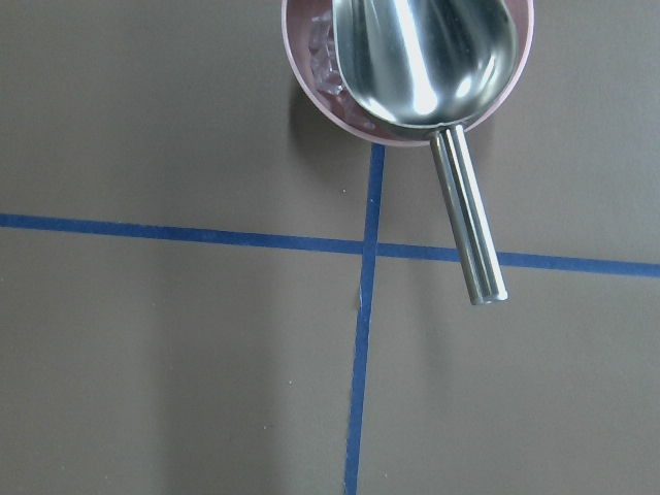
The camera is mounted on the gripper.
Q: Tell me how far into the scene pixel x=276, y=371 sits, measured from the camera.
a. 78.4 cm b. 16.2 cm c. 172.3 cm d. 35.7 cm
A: d.
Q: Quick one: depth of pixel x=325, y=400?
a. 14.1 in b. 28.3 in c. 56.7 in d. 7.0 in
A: a.
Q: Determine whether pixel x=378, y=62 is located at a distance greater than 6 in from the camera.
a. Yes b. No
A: a.
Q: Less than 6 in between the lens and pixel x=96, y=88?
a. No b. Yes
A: a.
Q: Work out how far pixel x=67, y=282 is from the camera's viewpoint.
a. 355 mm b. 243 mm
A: a.
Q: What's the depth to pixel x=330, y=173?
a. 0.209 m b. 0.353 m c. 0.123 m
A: b.
